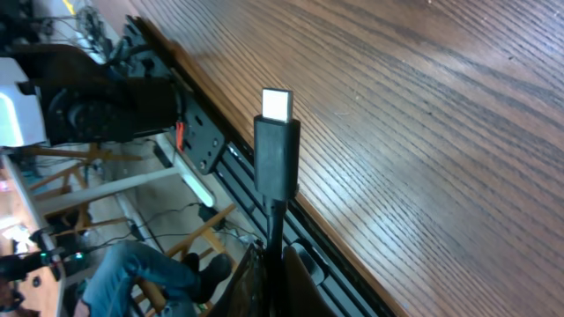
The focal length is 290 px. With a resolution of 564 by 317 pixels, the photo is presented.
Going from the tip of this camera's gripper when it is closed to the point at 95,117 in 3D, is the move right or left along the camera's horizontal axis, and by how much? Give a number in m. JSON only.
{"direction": "left", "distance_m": 0.163}

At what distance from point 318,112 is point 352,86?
0.132 feet

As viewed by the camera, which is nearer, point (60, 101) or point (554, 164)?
point (554, 164)

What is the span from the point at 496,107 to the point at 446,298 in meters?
0.157

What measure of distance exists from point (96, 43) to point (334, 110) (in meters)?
2.976

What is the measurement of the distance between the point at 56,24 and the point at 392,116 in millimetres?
3829

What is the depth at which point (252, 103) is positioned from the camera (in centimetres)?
31.5

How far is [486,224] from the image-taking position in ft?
0.673

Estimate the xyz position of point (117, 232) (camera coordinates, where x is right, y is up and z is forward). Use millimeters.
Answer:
(-1581, -741, 2772)

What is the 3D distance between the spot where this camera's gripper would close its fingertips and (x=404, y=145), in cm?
17.2

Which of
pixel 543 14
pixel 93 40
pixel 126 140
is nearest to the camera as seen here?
pixel 543 14

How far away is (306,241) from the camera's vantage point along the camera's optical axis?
0.289 metres

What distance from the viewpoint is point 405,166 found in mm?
231

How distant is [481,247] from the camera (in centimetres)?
21.0

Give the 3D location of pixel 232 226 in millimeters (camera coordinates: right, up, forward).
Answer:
(-289, -425, 1745)

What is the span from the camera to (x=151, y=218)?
2.443 m

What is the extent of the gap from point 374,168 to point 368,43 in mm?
103

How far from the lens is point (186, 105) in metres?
0.341

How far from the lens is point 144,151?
2.204 m

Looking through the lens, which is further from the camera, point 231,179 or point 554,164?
point 231,179

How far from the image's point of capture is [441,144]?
21.2 centimetres

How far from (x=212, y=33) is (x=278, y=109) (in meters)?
0.291

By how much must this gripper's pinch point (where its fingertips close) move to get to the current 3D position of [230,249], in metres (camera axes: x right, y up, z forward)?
(-0.310, -0.550, 1.710)

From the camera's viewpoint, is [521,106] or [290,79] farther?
[290,79]

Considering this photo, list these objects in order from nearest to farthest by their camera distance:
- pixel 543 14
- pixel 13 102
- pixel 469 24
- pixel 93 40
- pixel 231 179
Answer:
pixel 543 14
pixel 469 24
pixel 13 102
pixel 231 179
pixel 93 40

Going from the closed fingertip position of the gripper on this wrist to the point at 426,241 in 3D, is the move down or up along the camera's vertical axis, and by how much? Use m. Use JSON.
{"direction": "down", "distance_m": 0.035}

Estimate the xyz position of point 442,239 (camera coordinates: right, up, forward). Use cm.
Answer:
(13.0, -6.6, 22.5)
